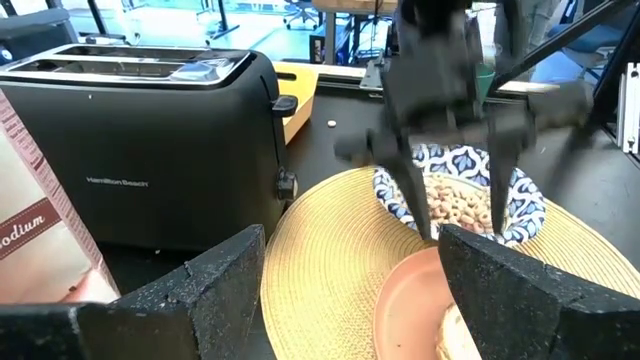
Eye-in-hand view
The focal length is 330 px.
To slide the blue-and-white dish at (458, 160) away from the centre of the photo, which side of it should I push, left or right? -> Left
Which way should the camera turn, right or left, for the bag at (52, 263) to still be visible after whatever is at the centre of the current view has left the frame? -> Left
